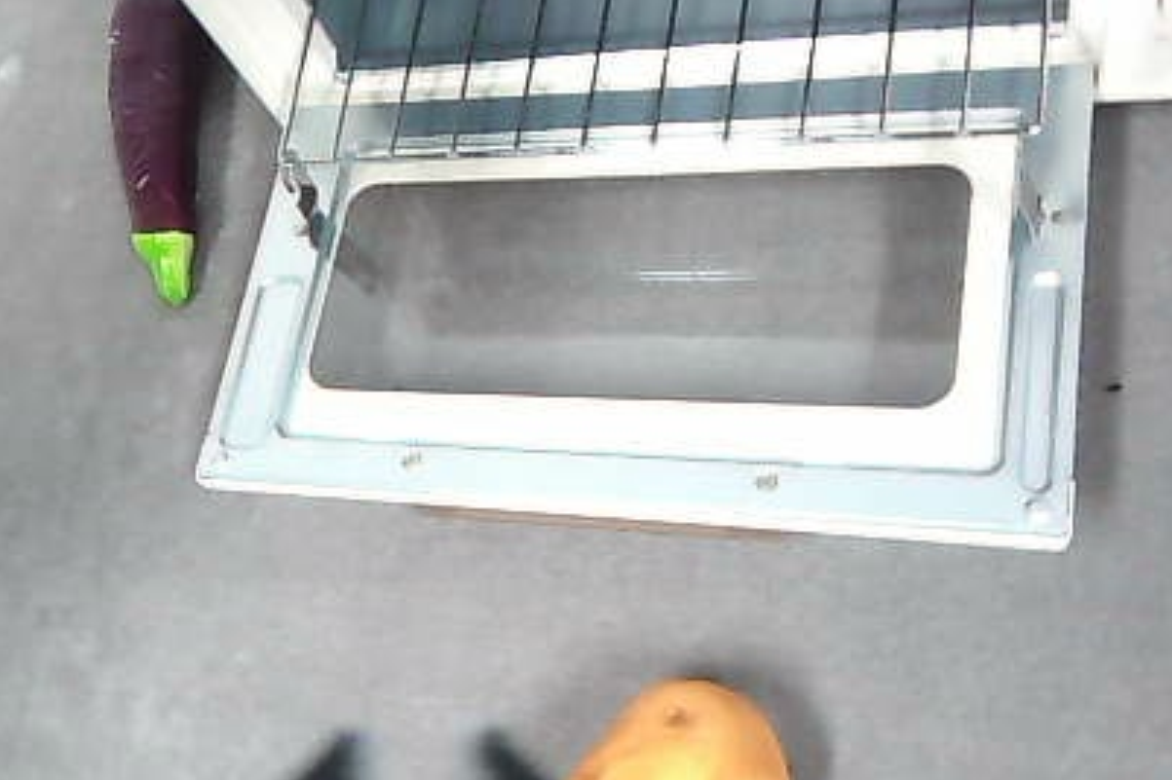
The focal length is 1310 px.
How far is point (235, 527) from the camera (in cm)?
52.0
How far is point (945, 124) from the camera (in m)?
0.434
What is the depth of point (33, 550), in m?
0.547
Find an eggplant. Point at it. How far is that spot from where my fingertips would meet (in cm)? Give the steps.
Where the fingertips would meet: pixel (428, 758), depth ≈ 13.4 cm
Eggplant: pixel (156, 42), depth ≈ 56.3 cm
Forward = object depth − fingertip depth = 56.3 − 13.4 = 42.9 cm
Right of the fingertips ≈ -11.6 cm
Down from the fingertips ≈ -22.3 cm
Distance = √(forward² + right² + down²) = √(42.9² + (-11.6)² + (-22.3)²) = 49.7 cm
